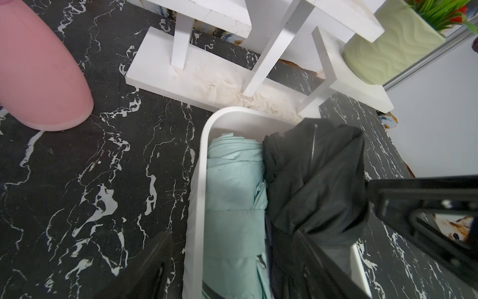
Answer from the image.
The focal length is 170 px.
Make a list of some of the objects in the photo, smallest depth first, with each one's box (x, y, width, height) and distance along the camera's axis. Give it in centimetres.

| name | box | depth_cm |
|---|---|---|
| light green flower pot | [343, 0, 102, 85] | 23.5 |
| white wooden shelf | [297, 27, 96, 90] | 26.6 |
| white wooden shelf | [125, 27, 182, 96] | 35.0 |

